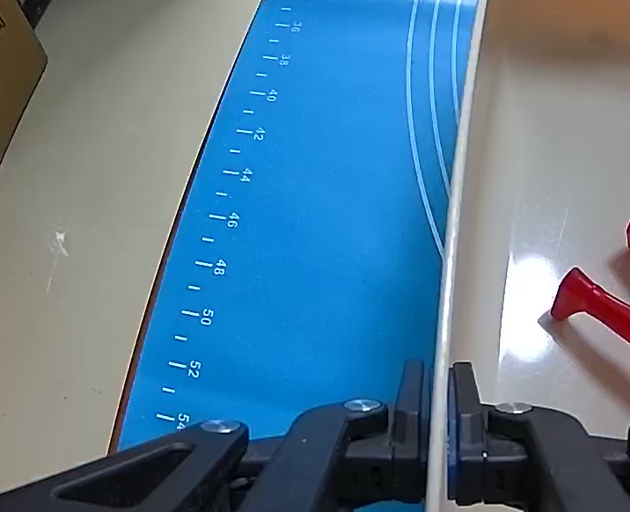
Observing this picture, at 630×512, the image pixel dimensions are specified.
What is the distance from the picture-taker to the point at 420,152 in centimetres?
25.5

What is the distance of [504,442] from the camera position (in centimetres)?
9.3

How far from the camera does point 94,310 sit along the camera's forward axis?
2.427 feet

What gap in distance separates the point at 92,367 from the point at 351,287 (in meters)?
0.562

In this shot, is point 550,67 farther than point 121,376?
No

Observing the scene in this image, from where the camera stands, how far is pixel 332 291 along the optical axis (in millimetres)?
236

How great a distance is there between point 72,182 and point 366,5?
2.045 feet

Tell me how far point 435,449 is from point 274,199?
0.565ft

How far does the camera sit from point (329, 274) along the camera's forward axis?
238 mm

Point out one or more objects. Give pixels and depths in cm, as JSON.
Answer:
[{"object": "blue mat", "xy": [299, 138], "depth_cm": 26.4}]

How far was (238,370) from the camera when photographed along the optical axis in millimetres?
227

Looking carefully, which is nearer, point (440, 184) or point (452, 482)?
point (452, 482)

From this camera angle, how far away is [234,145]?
0.874ft

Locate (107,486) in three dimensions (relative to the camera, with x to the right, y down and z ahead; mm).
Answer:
(-29, 31, 82)

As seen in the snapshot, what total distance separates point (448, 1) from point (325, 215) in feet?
0.406

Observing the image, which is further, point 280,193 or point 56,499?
point 280,193

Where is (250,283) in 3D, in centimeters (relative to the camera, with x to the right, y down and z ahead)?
(-2.4, 1.0, 24.0)

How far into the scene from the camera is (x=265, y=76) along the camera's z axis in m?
0.279
